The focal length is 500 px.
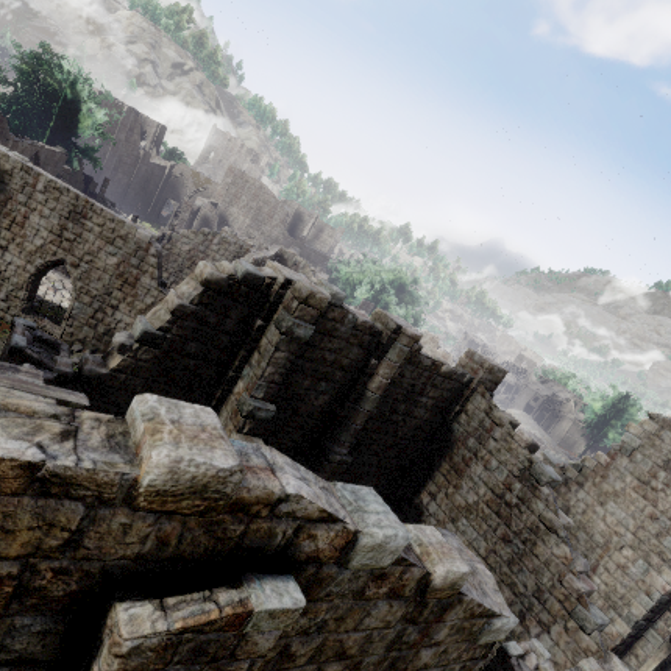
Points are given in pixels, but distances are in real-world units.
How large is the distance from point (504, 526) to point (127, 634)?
15.6 meters

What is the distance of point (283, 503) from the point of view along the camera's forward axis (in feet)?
12.1

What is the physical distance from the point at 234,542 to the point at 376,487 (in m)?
16.6

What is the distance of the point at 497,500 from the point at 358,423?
5541 millimetres

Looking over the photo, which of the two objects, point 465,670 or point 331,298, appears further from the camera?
point 331,298

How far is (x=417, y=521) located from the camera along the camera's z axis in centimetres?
1893

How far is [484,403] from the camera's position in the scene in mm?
18489

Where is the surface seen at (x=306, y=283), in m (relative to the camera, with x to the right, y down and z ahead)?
(-0.73, -1.31, 13.13)

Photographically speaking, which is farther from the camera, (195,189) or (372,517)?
(195,189)

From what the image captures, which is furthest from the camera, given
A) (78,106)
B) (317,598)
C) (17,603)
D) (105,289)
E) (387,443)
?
(78,106)

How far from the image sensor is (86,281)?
70.7 ft

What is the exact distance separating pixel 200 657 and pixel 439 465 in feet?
54.5

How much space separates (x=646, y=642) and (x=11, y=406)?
21.6 m

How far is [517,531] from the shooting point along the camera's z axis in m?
15.9

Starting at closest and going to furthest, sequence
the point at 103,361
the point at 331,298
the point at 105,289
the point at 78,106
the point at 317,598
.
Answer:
the point at 317,598 → the point at 103,361 → the point at 331,298 → the point at 105,289 → the point at 78,106

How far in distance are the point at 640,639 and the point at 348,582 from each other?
18.5m

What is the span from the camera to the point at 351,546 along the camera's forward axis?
14.3 ft

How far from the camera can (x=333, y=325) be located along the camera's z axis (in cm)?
1504

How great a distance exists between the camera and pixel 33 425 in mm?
2931

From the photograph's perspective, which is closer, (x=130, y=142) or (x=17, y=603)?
(x=17, y=603)

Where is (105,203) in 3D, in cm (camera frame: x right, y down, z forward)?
(-2222, -1254, 4962)

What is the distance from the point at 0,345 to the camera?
1981cm

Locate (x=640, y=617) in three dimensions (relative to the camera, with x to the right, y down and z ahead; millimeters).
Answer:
(10413, 9632, 16252)
